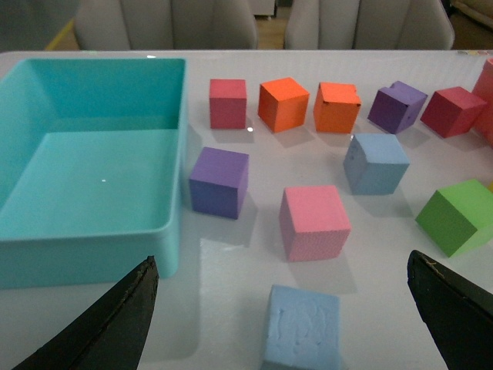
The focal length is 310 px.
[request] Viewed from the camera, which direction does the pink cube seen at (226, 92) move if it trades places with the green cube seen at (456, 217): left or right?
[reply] right
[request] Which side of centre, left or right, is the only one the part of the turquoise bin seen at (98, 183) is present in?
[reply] left
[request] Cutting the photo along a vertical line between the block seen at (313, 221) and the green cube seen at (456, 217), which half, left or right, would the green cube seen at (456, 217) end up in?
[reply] right
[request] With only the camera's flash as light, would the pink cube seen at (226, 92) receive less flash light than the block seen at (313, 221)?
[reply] yes
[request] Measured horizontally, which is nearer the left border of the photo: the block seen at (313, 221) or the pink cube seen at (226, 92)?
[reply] the pink cube
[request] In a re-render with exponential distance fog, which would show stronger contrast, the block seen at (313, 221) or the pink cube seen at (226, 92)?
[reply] the block
